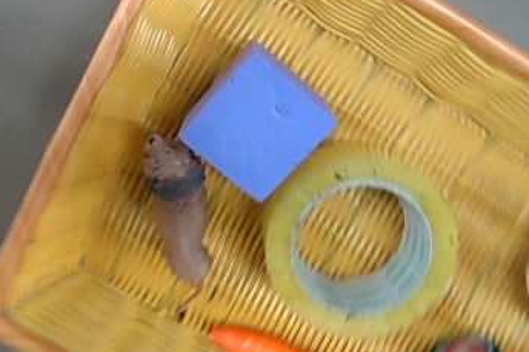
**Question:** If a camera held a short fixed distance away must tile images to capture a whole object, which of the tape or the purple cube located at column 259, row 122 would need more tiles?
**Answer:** The tape.

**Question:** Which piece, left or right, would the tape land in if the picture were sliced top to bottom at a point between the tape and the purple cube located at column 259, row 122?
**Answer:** Right.

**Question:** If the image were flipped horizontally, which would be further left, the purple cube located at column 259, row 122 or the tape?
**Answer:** The tape.

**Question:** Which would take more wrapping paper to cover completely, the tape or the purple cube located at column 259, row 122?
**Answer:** The tape.

